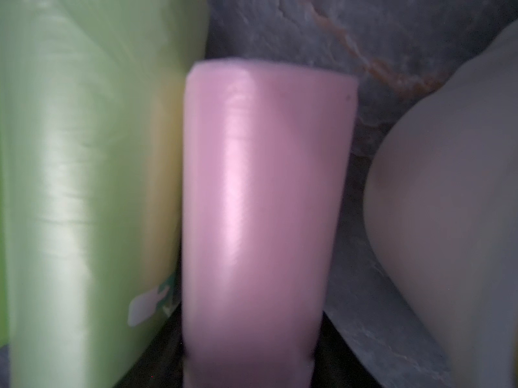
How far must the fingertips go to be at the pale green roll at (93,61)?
About 9.8cm.
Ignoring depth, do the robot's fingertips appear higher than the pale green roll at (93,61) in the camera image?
No.
